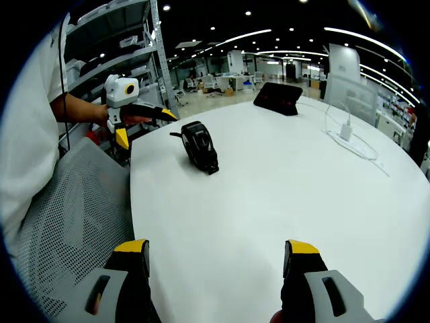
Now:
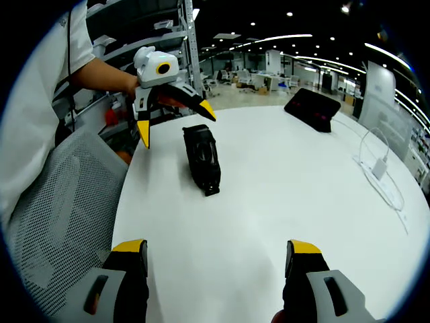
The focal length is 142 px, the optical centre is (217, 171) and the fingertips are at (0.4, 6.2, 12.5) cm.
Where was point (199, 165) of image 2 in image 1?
[199, 152]
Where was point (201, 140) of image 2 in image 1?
[199, 131]
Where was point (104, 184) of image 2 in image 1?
[110, 192]
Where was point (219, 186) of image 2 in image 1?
[218, 165]
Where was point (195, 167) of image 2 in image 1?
[197, 153]
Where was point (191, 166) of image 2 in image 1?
[190, 156]
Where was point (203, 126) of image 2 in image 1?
[197, 122]
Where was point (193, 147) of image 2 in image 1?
[192, 137]
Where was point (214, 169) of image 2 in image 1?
[211, 153]
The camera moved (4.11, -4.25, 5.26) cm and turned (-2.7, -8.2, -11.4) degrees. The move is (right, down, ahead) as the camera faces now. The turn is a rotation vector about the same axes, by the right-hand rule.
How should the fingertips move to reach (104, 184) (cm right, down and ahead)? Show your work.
In image 1: (110, 192)
Lens distortion: too large to triangulate
Estimated depth ≈ 22.6 cm
Right of the camera ≈ -23.3 cm
Down from the camera ≈ 2.8 cm
From the fingertips = (right, down, depth) − fingertips = (-23.3, 2.8, 22.6) − (0.4, 6.2, 12.5) = (-23.7, -3.4, 10.1) cm
Between the fingers? no
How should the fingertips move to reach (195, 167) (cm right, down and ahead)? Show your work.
In image 1: (197, 153)
Lens distortion: small
With the camera's turn undone = (197, 153) rotated by (2.7, 8.2, 11.4) degrees = (222, 145)
Disparity in x = 222 − 195 = 27 px
Pixels from centre = 222 − 217 = 5 px
Depth = (focal length × move right − pixels from centre × move ahead) / disparity = (142 × 4.11 − 5 × 5.26) / 27 = (583.62 − 26.3) / 27 = 557.32 / 27 = 20.6 cm
Right of the camera = (x − centre x) × depth / focal length = (195 − 217) × 20.6 / 142 = -3.2 cm
Down from the camera = (y − centre y) × depth / focal length = (167 − 171) × 20.6 / 142 = -0.6 cm
From the fingertips = (right, down, depth) − fingertips = (-3.2, -0.6, 20.6) − (0.4, 6.2, 12.5) = (-3.6, -6.8, 8.1) cm
Between the fingers? no
